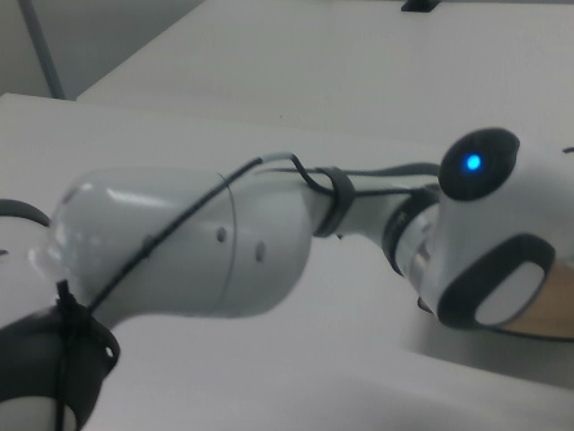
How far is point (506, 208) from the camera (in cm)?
61.7
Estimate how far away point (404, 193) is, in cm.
72.5
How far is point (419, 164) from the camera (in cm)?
75.3
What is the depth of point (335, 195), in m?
0.691
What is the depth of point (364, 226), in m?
0.735
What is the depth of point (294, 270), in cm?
56.2
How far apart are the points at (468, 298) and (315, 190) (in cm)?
15.5
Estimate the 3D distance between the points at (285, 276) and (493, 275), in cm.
19.3
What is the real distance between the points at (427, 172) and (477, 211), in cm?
12.7
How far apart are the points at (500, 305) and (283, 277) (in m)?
0.215
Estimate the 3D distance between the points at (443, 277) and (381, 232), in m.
0.096
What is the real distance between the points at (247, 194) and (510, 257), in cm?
23.4
